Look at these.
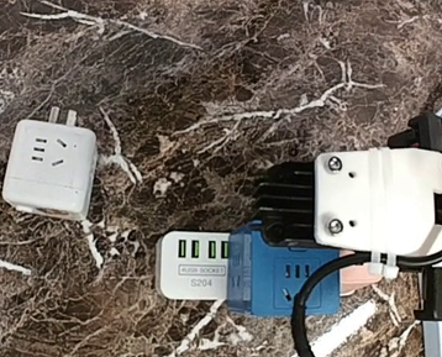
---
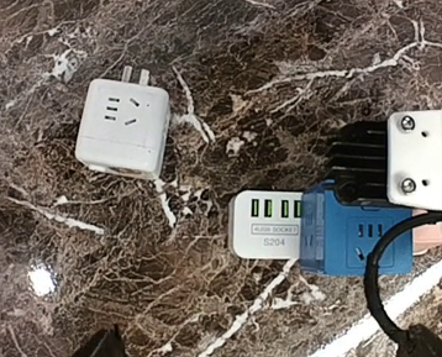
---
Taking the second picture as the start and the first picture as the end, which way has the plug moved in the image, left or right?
Left

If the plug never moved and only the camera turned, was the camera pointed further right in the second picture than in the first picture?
No

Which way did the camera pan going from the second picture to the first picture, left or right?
Right

